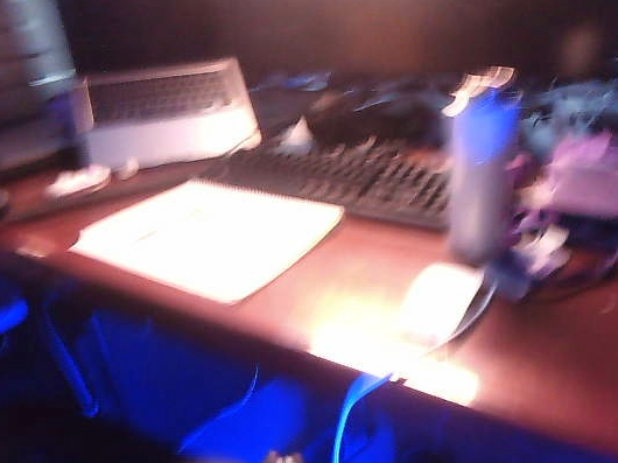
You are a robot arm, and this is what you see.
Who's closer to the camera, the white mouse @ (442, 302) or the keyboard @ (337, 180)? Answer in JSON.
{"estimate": "white mouse"}
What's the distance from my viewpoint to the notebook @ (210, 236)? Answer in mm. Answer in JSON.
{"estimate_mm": 676}
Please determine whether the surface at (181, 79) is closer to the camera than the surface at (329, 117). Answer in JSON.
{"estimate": false}
